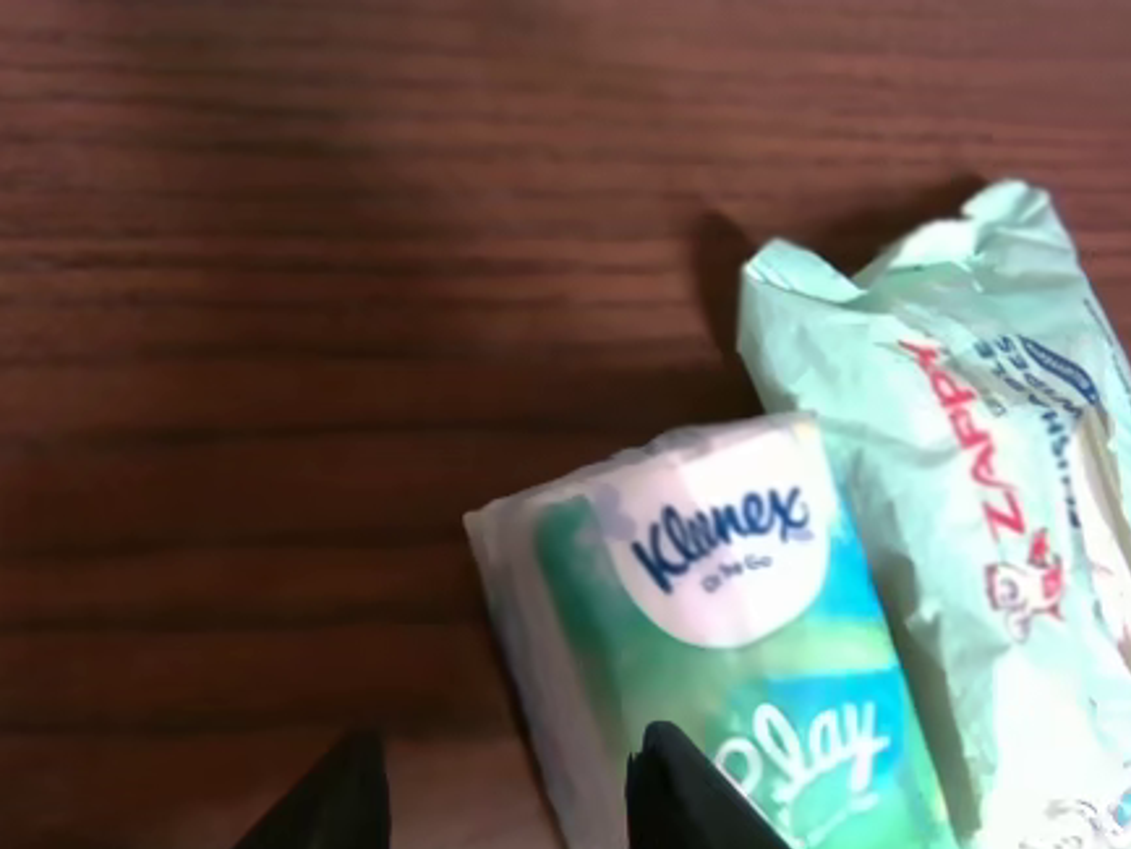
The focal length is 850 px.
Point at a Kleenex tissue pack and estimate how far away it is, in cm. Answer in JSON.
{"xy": [732, 651], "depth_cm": 10.7}
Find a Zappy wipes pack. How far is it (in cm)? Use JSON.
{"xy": [1019, 576], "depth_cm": 11.8}
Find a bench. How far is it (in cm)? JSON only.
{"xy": [53, 393], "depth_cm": 11.8}
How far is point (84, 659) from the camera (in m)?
0.11
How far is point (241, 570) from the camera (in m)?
0.12
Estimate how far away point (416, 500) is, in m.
0.13
